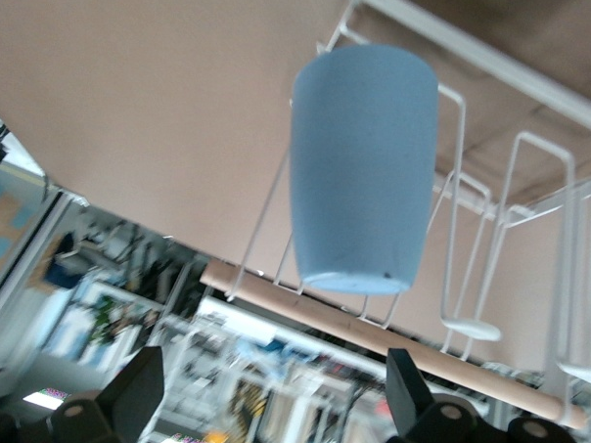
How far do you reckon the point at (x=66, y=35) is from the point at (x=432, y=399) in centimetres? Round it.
41 cm.
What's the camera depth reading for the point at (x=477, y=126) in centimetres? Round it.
28 cm.
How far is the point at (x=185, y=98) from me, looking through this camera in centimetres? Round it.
37 cm.
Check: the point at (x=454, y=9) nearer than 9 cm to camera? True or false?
False.
